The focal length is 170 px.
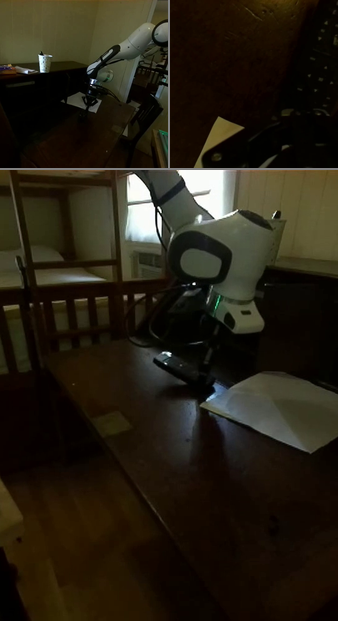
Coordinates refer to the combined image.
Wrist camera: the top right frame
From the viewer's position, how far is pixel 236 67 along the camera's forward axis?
186 millimetres

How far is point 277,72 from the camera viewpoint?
190 millimetres

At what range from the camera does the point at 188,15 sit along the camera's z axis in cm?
18.0

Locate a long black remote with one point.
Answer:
[329, 55]

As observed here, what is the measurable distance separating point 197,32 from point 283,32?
91mm

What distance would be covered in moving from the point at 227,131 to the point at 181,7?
13.6cm

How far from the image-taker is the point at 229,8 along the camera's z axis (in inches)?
7.18

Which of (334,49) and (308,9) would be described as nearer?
(334,49)

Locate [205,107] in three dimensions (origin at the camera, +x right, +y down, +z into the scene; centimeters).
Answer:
(-5.1, 2.5, 18.6)

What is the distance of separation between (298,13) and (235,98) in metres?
0.118

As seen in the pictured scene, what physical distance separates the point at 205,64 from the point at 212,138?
3.12 inches

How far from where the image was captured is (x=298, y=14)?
0.189 meters

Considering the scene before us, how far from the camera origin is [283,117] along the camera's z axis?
0.119 meters

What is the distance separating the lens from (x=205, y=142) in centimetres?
18.7

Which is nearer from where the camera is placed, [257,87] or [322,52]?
[322,52]

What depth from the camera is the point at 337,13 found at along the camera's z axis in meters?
0.162

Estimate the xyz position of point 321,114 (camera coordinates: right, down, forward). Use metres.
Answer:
(0.049, 0.022, 0.120)

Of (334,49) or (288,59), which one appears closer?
(334,49)
